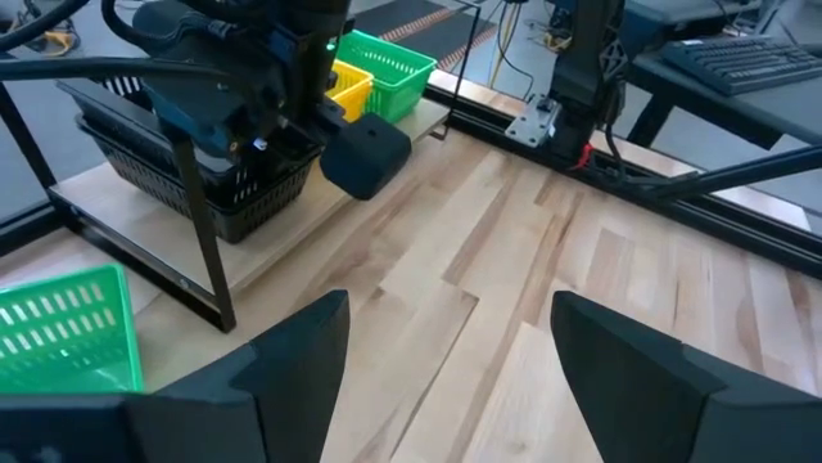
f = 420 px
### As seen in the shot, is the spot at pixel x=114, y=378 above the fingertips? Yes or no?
No.

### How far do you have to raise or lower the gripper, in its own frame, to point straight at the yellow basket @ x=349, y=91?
The up/down move of the end effector in its own frame that lines it up with the yellow basket @ x=349, y=91 is 1.9 inches up.

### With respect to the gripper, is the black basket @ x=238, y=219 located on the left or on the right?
For the black basket @ x=238, y=219, it's left.

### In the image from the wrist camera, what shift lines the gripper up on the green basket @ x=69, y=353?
Approximately 10.5 inches to the left and 5.1 inches down.

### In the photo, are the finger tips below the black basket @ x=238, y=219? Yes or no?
Yes.

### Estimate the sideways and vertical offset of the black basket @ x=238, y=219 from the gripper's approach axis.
To line the gripper up with the black basket @ x=238, y=219 in its own frame, it should move 5.8 inches to the left and 1.7 inches down.

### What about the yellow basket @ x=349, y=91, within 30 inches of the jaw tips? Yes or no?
Yes.

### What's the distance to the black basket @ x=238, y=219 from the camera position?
Maybe 12.7 inches.

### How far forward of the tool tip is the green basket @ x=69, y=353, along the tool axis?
6.3 inches ahead.

